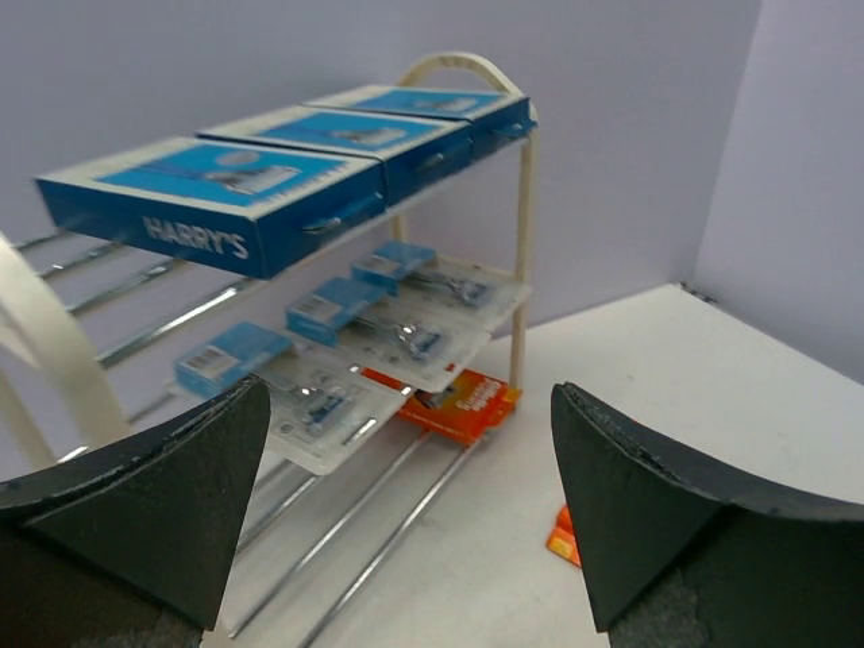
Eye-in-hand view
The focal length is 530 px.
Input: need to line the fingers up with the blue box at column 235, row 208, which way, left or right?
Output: left
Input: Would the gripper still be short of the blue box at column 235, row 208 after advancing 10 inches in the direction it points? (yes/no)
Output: no
